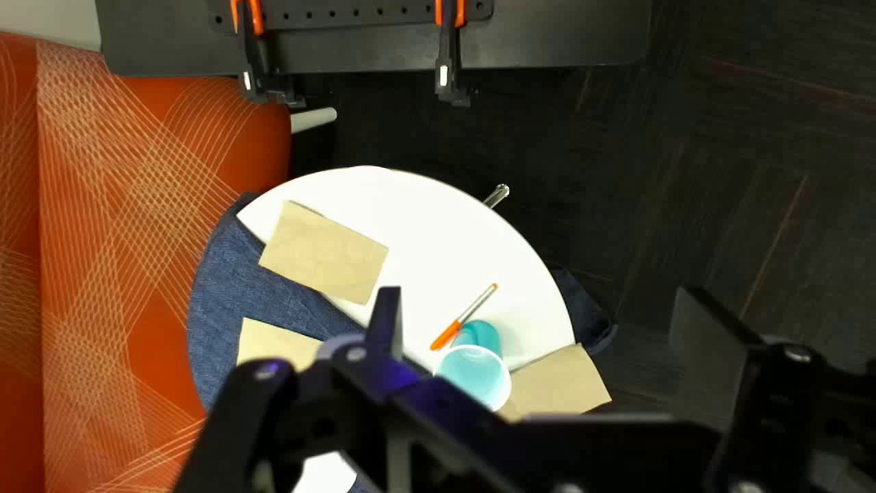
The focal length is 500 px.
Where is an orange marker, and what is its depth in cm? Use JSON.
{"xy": [452, 331], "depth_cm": 73.3}
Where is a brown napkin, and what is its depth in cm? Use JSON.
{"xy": [317, 252], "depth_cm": 71.8}
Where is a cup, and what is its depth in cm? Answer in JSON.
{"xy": [473, 367], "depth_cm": 73.3}
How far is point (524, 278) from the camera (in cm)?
70.3
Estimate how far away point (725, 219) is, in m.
1.428
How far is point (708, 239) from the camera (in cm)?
144.7
